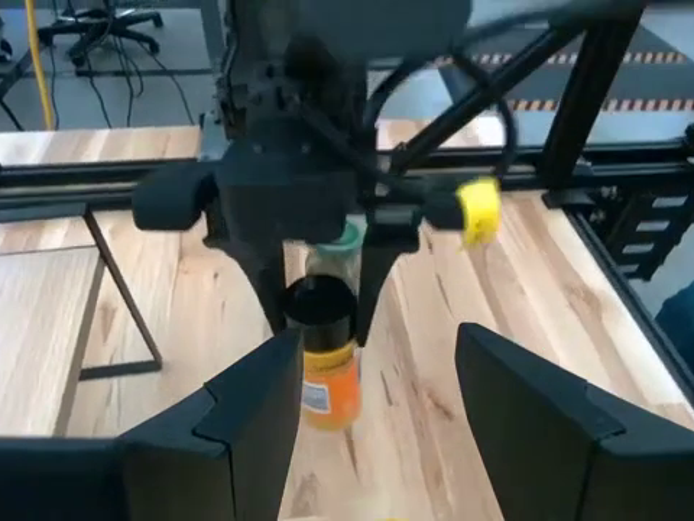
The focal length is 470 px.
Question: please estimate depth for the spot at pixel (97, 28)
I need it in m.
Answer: Roughly 2.445 m from the viewpoint.

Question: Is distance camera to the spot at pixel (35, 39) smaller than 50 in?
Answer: Yes.

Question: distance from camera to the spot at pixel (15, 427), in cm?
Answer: Around 21.6 cm.

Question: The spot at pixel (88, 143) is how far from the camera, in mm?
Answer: I'd estimate 639 mm.

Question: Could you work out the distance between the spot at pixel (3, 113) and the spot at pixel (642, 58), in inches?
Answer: About 134.2 in.

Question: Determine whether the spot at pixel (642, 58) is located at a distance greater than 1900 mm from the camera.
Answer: Yes.

